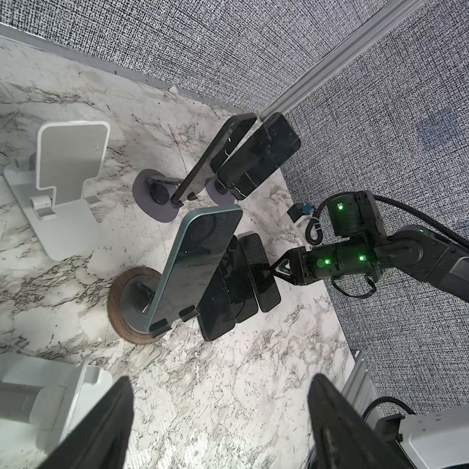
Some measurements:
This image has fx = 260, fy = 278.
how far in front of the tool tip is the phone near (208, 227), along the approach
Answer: roughly 5.7 in
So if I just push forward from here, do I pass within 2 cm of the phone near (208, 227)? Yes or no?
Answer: yes
